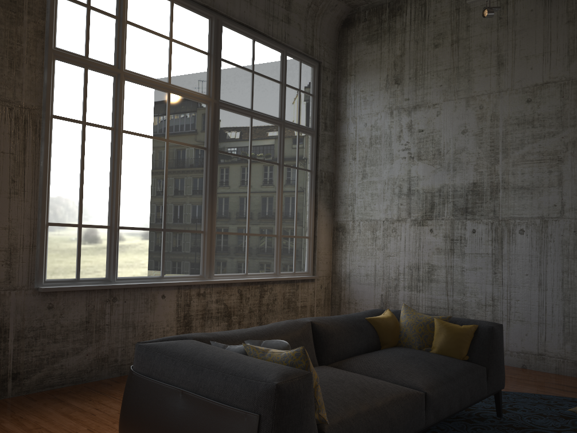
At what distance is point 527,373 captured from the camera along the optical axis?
597 cm

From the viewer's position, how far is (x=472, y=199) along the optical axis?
680 centimetres

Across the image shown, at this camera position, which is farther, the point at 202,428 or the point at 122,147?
the point at 122,147

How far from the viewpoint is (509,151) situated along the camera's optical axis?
6.54 m

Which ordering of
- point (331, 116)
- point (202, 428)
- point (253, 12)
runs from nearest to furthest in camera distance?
point (202, 428) → point (253, 12) → point (331, 116)

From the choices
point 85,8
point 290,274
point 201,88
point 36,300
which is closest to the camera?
point 36,300

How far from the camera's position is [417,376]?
11.6 ft

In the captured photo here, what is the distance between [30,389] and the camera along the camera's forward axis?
15.2 feet

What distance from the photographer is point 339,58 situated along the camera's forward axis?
8395 mm

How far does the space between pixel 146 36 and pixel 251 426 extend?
15.6 ft

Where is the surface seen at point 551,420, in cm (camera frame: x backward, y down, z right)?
(-429, 175, 225)

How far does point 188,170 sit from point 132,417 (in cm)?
369

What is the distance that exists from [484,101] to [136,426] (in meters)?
5.90

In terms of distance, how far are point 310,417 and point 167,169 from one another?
412cm

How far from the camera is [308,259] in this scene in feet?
25.8

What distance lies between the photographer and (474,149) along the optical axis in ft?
22.4

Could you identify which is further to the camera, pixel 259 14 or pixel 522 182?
pixel 259 14

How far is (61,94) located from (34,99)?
31cm

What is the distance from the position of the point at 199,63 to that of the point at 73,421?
4.26 meters

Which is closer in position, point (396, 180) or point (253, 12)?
point (253, 12)

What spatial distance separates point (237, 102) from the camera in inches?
267

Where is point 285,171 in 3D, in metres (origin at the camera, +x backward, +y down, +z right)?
(-7.51, -0.67, -0.04)

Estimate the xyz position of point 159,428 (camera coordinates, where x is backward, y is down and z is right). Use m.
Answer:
(-2.71, 1.14, -0.70)
